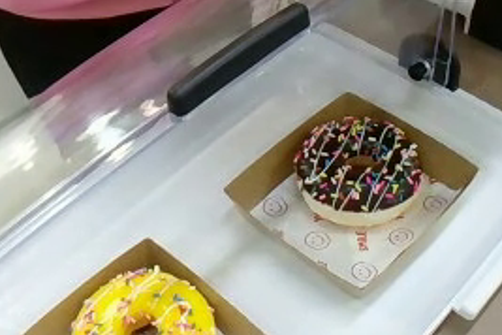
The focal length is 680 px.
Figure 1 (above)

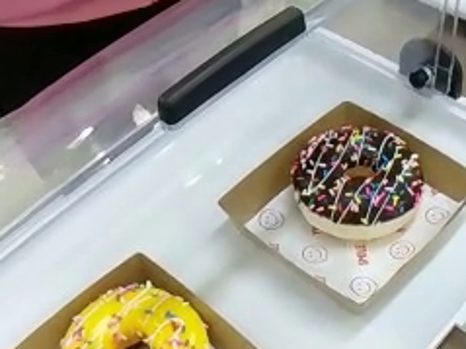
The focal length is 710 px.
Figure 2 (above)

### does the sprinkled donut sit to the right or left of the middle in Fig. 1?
Right

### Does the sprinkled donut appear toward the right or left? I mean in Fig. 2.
Right

